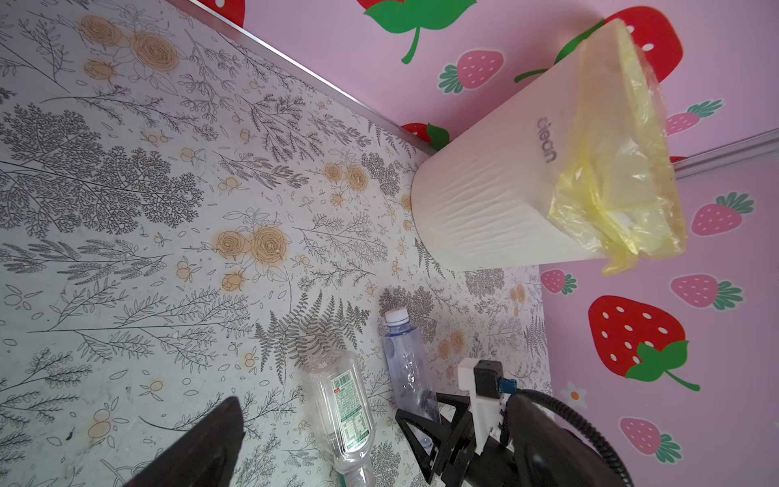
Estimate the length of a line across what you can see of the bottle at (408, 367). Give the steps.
True size ≈ 5.6 cm
Endpoints: (389, 372), (426, 363)
Size in the image = √((426 - 389)² + (372 - 363)²) = 38 px
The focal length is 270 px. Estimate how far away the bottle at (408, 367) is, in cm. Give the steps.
Distance = focal length · true size / size in the image = 270 · 5.6 / 38 = 39.8 cm
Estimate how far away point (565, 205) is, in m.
0.285
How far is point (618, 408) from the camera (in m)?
0.635
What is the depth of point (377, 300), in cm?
41.2
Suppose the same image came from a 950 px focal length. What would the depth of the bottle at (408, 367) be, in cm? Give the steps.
Distance = focal length · true size / size in the image = 950 · 5.6 / 38 = 140.0 cm
